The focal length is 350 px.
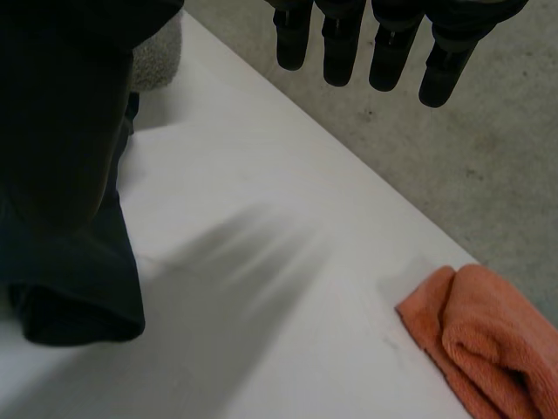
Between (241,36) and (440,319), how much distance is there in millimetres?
626

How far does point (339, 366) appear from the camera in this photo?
245 millimetres

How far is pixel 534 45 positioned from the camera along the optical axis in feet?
1.61

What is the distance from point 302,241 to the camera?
333 mm

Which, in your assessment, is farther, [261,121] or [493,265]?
[493,265]

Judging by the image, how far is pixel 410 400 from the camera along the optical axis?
0.859 ft

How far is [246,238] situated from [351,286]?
115 millimetres

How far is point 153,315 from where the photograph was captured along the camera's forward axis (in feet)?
0.64

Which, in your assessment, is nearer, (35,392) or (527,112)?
(35,392)

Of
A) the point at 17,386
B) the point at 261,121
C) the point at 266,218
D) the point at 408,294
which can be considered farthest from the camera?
the point at 261,121

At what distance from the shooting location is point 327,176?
1.606 ft

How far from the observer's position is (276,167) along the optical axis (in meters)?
0.42

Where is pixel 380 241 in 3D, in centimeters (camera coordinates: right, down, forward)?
(13.2, 4.4, 43.4)

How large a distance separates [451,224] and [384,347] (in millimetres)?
407

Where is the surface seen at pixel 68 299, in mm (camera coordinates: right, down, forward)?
(-96, 43, 158)

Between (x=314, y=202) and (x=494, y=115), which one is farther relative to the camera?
(x=494, y=115)

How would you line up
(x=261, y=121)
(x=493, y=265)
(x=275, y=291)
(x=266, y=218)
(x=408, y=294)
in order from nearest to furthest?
(x=275, y=291), (x=266, y=218), (x=408, y=294), (x=261, y=121), (x=493, y=265)

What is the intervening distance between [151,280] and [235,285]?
60 millimetres

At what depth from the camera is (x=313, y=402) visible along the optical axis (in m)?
0.21

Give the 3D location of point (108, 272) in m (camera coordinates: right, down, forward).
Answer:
(-0.086, 0.034, 0.175)

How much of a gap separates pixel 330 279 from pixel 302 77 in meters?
0.47

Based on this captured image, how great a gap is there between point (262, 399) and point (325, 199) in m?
0.27

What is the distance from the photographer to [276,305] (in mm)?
252
